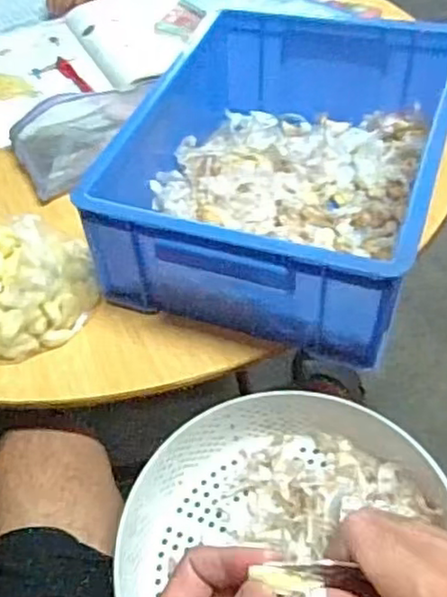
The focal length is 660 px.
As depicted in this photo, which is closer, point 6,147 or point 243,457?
point 243,457

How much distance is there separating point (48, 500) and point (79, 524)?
1.35 inches

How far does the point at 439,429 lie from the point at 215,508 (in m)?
0.649

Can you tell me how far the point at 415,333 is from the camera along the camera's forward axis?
125.0cm

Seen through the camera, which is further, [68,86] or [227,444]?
[68,86]

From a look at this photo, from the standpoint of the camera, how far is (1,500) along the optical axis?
53.9cm

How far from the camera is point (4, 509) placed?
532 millimetres

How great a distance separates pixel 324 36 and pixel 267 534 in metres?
0.504

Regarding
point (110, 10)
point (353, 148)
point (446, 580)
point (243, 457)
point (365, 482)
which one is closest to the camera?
point (446, 580)

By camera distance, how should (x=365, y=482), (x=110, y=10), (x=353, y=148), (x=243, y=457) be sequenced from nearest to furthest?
(x=365, y=482) → (x=243, y=457) → (x=353, y=148) → (x=110, y=10)

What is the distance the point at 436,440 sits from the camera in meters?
1.078

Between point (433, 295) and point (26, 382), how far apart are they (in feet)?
3.067

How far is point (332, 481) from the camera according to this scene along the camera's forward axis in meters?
0.500

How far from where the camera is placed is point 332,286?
49.5 cm

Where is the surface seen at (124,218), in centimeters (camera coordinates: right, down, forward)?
(-8.0, -6.4, 52.2)

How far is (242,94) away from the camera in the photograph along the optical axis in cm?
77.9

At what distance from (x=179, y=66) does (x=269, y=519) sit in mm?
432

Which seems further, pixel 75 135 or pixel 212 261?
pixel 75 135

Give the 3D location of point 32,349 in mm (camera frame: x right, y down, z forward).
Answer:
(-170, 45, 574)

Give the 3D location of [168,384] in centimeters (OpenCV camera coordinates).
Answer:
(-4.7, 7.2, 55.1)

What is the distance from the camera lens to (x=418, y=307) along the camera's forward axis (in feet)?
4.202

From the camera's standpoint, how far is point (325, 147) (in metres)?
0.718

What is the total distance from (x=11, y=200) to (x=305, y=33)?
1.197 ft
